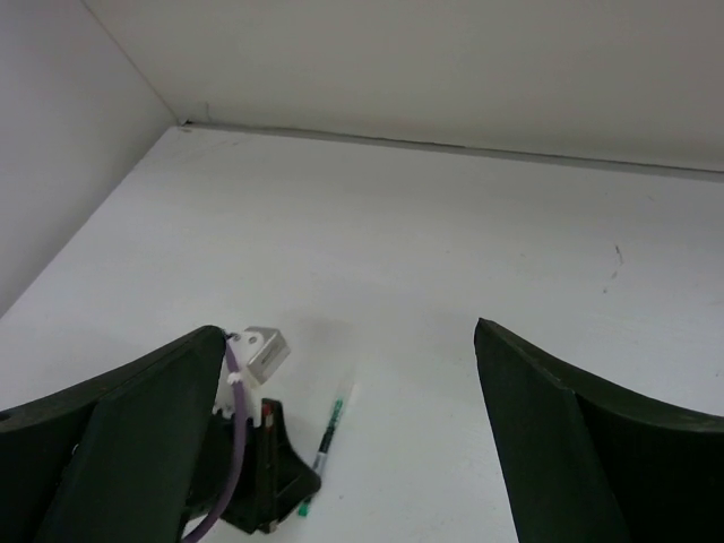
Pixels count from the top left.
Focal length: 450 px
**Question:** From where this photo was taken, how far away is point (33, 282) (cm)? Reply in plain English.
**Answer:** The camera is 78.0 cm from point (33, 282).

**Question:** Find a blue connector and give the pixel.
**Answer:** I can't answer that: there isn't a blue connector in the photo.

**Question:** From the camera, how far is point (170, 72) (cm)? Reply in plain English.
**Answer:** Around 81.3 cm.

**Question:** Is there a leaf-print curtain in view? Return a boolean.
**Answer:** False

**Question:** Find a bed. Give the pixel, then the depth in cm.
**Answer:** I can't find the bed in this picture.

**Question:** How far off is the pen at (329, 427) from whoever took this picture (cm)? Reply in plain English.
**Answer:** It's about 45.7 cm away.

